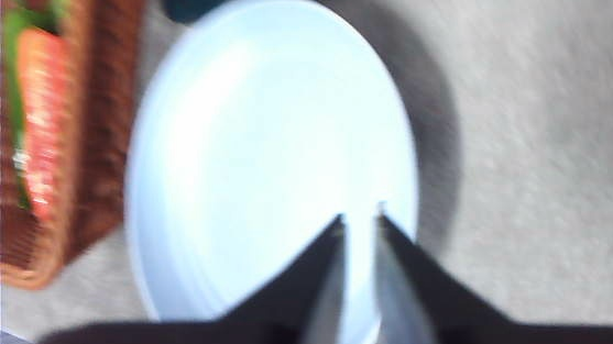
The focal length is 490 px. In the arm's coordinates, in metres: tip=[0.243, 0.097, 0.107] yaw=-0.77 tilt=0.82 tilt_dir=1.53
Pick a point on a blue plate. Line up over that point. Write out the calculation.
Blue plate: pixel (276, 154)
Going straight down, the gripper lands at: (505, 245)
Offset right in the image ~ -0.123 m
Offset up in the image ~ 0.046 m
Image right, in the arm's axes = (cos(yaw), sin(yaw)) = (cos(-0.77), sin(-0.77)) = (0.718, -0.696)
Image up, in the arm's axes = (-sin(yaw), cos(yaw)) = (0.696, 0.718)
Move = offset right * image right + offset up * image up = -0.123 * (0.718, -0.696) + 0.046 * (0.696, 0.718) = (-0.056, 0.119) m
Goal = tip + move = (0.243, 0.097) + (-0.056, 0.119) = (0.187, 0.216) m
Distance to move = sqrt((-0.056)**2 + 0.119**2) = 0.132 m
Lined up to begin with (within 0.02 m)? 0.132 >= 0.02, so no
